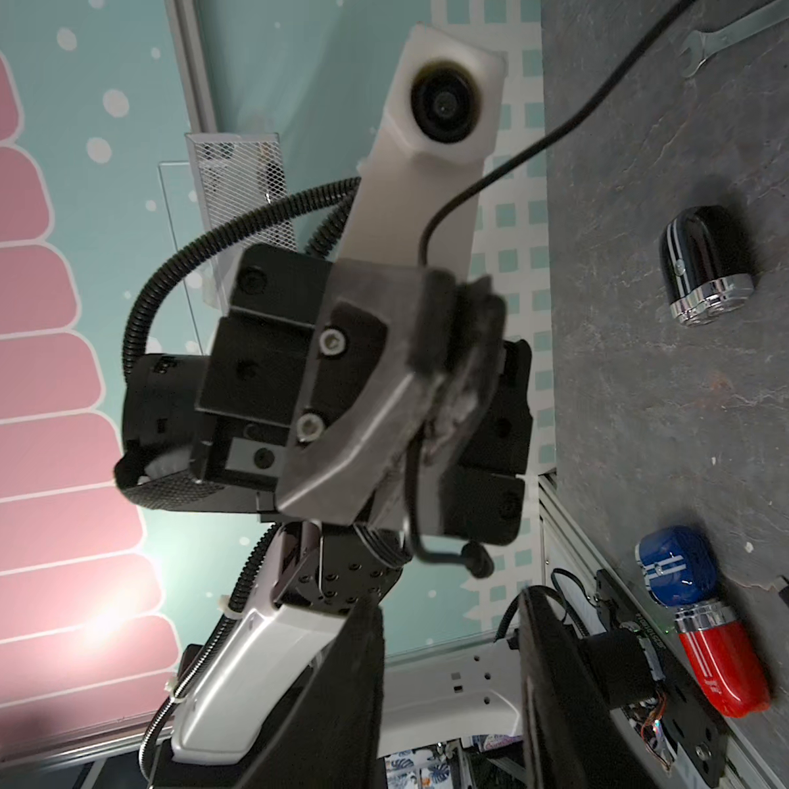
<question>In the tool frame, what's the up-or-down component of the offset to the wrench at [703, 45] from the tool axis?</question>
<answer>up: 14.4 cm</answer>
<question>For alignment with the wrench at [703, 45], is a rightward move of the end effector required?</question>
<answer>yes</answer>
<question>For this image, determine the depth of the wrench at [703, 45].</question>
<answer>29.3 cm</answer>
